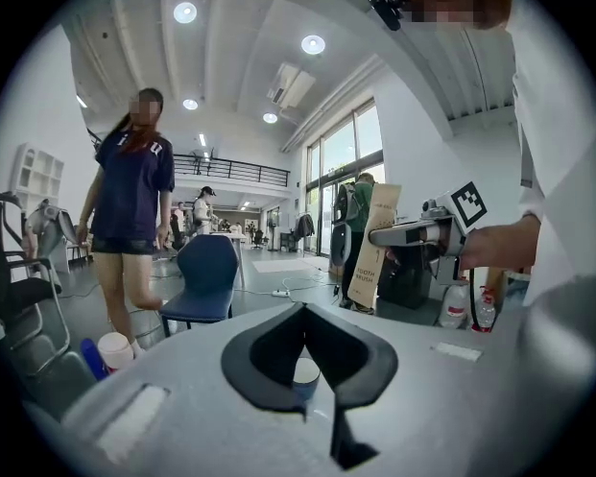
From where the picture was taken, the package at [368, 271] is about 0.23 m away.
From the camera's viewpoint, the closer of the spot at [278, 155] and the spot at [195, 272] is the spot at [195, 272].
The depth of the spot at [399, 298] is 1.51 m.
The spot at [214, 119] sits 4.14 m from the camera.
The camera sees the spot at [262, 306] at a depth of 1.55 m.
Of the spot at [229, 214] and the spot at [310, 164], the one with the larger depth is the spot at [229, 214].
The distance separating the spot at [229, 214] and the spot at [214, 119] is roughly 4.13 m.
